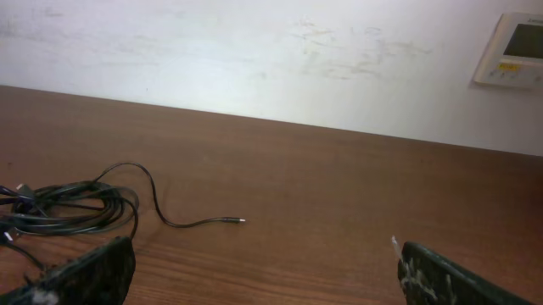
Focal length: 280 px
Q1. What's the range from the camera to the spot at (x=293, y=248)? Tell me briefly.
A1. 31.6 cm, roughly.

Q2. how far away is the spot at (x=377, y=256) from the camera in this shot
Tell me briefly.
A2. 31.8 cm from the camera.

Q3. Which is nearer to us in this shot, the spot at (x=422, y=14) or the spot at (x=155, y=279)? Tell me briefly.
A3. The spot at (x=155, y=279) is closer to the camera.

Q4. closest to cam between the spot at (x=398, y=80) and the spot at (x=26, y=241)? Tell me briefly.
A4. It's the spot at (x=26, y=241).

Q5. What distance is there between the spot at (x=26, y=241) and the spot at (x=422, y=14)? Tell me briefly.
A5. The distance is about 68.0 cm.

